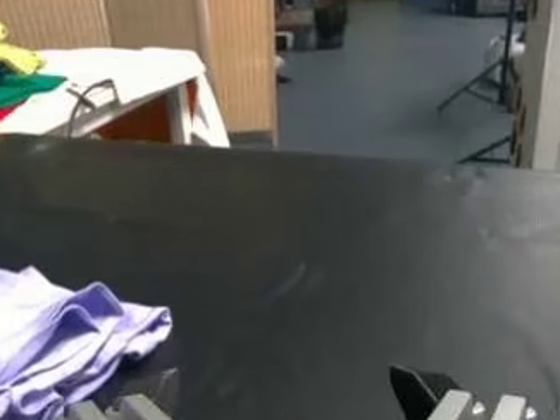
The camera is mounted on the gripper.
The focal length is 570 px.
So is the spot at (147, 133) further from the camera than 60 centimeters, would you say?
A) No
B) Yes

B) Yes

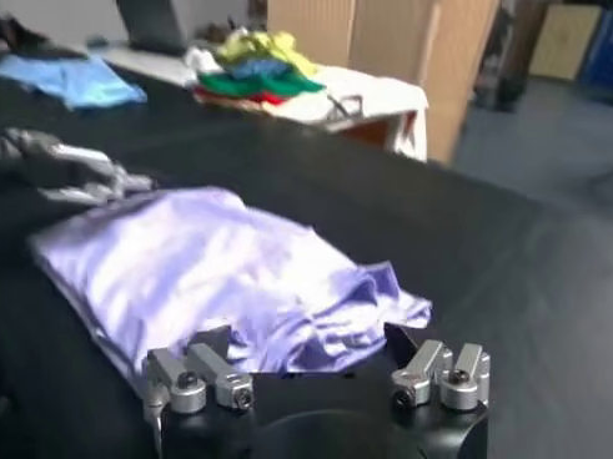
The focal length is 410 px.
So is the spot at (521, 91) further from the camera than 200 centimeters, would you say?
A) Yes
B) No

A) Yes

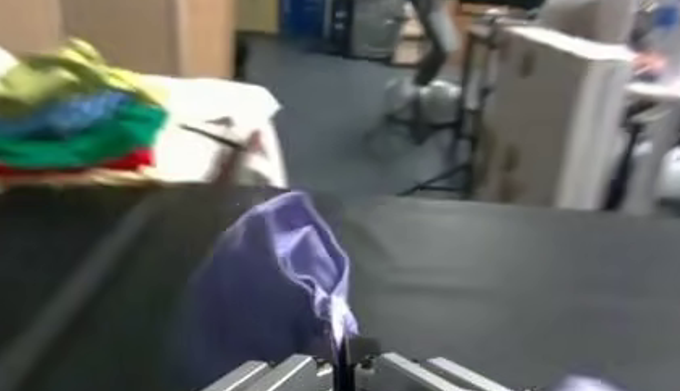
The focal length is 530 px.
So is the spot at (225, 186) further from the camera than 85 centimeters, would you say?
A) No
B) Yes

A) No

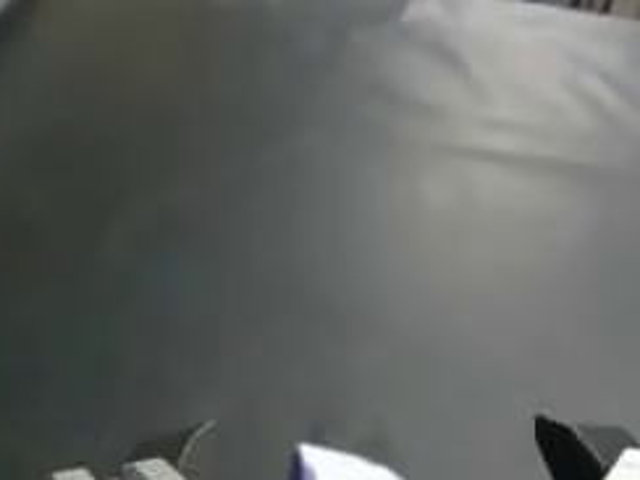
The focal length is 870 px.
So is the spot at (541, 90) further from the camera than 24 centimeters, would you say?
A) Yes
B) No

A) Yes

